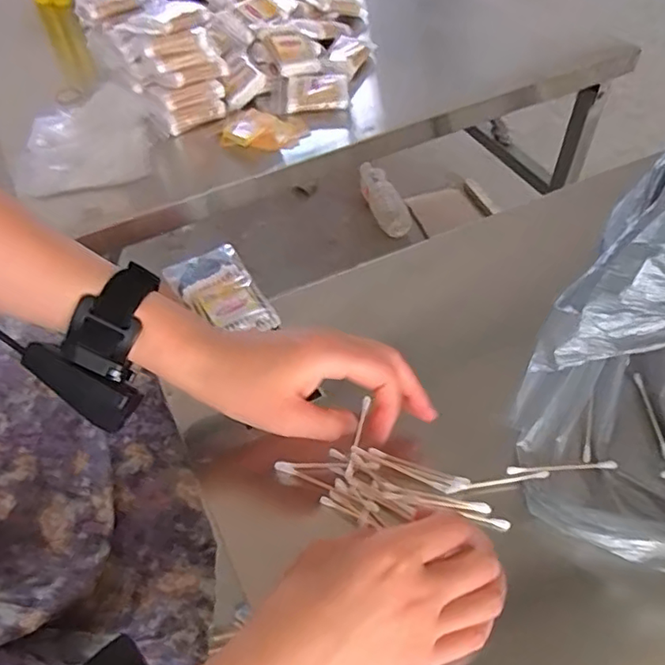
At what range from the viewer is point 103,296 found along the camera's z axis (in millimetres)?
330

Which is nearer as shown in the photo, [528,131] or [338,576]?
[338,576]

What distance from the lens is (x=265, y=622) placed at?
256 millimetres

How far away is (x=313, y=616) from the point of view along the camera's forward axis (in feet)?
0.837

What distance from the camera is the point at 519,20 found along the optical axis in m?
0.928

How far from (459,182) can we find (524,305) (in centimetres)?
44.0

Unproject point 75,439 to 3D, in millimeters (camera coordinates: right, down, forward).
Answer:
(-209, 90, 465)

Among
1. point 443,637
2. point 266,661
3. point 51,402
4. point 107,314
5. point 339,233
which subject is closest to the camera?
point 266,661

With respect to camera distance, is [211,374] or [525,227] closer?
[211,374]

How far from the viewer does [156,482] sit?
1.557 ft

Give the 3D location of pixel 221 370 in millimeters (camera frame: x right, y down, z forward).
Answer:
(-63, 24, 333)

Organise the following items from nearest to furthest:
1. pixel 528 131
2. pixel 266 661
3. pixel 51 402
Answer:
1. pixel 266 661
2. pixel 51 402
3. pixel 528 131

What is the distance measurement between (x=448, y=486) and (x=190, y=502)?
21.7cm

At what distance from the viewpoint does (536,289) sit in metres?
1.078

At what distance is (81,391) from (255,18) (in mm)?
606

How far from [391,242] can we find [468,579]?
1108mm

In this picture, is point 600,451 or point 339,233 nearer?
point 600,451

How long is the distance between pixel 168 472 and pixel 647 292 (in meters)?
0.381

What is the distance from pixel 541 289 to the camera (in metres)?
1.072

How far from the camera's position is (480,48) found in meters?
0.952

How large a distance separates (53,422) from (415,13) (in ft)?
2.897

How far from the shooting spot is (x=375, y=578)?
26.4 cm

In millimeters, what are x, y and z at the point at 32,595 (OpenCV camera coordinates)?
(-205, 182, 379)
